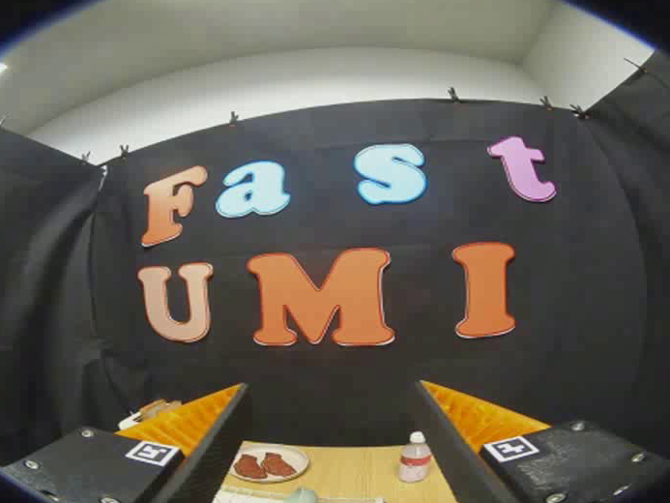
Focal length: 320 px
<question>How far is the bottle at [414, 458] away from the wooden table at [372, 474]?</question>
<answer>12.6 cm.</answer>
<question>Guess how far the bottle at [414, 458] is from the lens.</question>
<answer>52.1 cm.</answer>
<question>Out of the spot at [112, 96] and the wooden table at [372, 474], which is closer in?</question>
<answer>The wooden table at [372, 474].</answer>
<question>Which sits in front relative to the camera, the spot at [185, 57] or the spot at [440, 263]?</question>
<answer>The spot at [440, 263].</answer>
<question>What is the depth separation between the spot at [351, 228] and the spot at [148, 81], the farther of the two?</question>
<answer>36.7 cm.</answer>
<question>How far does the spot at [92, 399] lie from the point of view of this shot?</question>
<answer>69.5 cm.</answer>
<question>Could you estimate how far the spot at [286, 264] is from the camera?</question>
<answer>78.4 cm.</answer>
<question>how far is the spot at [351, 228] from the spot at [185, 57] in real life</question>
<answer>124.0 cm.</answer>
